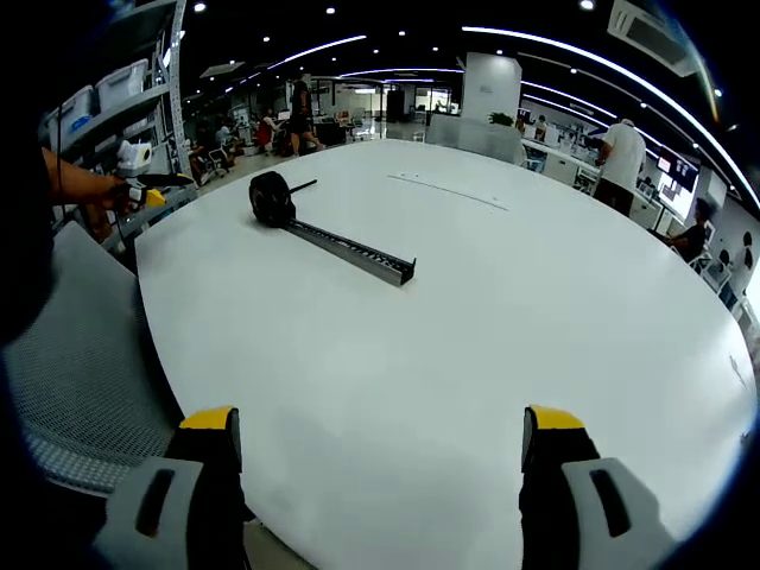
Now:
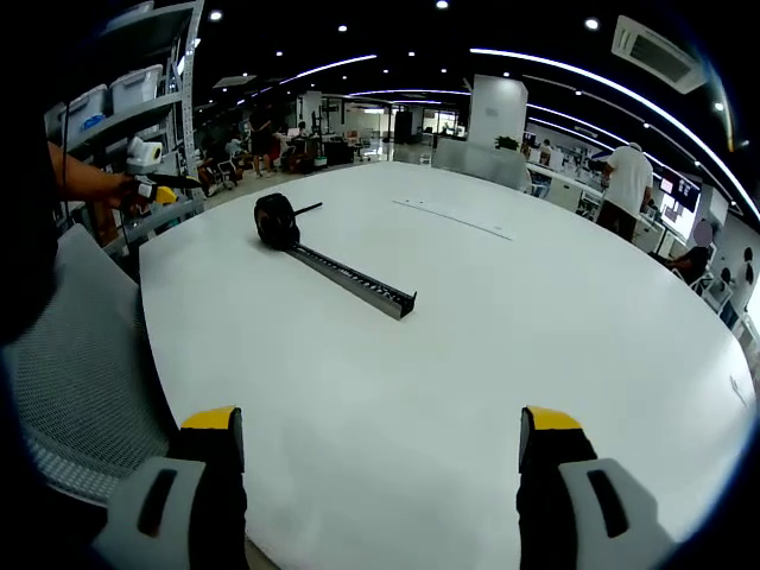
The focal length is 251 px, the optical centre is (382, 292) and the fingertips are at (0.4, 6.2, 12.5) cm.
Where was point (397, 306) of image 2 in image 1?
[397, 274]
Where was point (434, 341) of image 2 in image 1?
[434, 307]
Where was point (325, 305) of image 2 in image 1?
[325, 276]
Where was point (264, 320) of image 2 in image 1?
[263, 294]
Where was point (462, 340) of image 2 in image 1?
[462, 306]
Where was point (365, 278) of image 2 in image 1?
[363, 248]
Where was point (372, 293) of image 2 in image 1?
[371, 262]
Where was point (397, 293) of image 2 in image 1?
[396, 261]
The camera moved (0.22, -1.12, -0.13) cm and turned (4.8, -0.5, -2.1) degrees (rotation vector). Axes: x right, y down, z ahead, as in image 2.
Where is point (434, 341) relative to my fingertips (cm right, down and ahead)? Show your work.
Same point in image 1: (434, 307)
Lens distortion: too large to triangulate
Depth ≈ 24.5 cm
Right of the camera ≈ 5.2 cm
Down from the camera ≈ 4.9 cm
Offset = (right, down, depth) - fingertips = (5.2, 4.9, 24.5) - (0.4, 6.2, 12.5) = (4.8, -1.3, 12.0) cm
Between the fingers? no
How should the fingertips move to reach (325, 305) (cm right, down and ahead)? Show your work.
Same point in image 1: (325, 276)
Lens distortion: small
Without the rotation = (325, 276) rotated by (-4.8, 0.5, 2.1) degrees = (328, 295)
Shift in y = 295 - 305 = -10 px
Pixels from centre = 295 - 292 = 3 px
Depth = (focal length × move down - pixels from centre × move ahead) / shift = (251 × (-1.12) - 3 × (-0.13)) / (-10) = (-281.12 - (-0.39)) / (-10) = -280.73 / (-10) = 28.1 cm
Right of the camera = (x - centre x) × depth / focal length = (325 - 382) × 28.1 / 251 = -6.4 cm
Down from the camera = (y - centre y) × depth / focal length = (305 - 292) × 28.1 / 251 = 1.5 cm
Offset = (right, down, depth) - fingertips = (-6.4, 1.5, 28.1) - (0.4, 6.2, 12.5) = (-6.8, -4.7, 15.6) cm
Between the fingers? no
